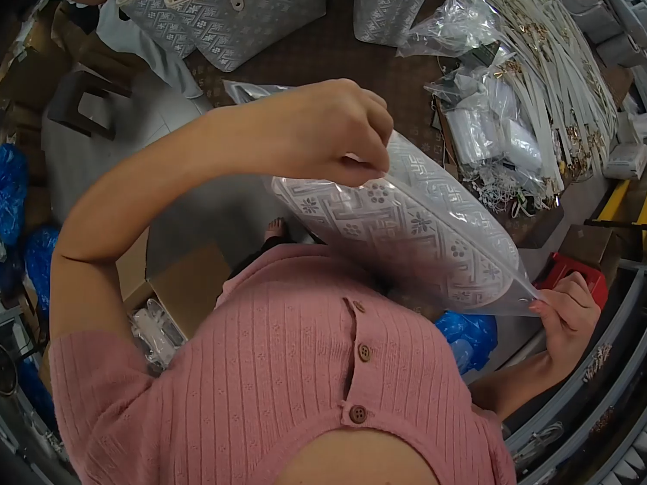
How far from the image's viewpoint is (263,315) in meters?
0.171

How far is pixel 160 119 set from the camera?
3.825 feet

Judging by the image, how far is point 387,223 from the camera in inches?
9.07

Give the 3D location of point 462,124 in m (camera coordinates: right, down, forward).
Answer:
(0.314, -0.276, 0.505)

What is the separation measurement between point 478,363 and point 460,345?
0.202 m

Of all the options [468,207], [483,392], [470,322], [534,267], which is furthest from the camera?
[534,267]

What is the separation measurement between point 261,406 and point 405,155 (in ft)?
0.751

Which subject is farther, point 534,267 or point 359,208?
point 534,267

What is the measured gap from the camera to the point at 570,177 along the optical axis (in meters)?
0.547

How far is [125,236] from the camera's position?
187 mm

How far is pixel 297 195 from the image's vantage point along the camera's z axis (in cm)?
24.1

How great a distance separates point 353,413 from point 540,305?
205mm

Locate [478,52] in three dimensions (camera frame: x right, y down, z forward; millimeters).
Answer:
(353, -455, 423)

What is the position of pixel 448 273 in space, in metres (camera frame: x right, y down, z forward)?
(0.121, 0.031, 0.236)

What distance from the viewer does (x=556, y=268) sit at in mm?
1257

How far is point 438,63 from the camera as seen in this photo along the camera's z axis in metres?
0.505

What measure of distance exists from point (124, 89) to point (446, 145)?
6.007ft

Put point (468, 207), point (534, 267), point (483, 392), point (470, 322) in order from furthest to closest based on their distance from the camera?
point (534, 267) > point (470, 322) > point (483, 392) > point (468, 207)

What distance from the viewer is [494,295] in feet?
0.754

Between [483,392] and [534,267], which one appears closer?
[483,392]

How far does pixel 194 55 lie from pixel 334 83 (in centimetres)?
61.7

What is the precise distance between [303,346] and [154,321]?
111.6 centimetres

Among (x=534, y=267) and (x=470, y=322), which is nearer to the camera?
(x=470, y=322)
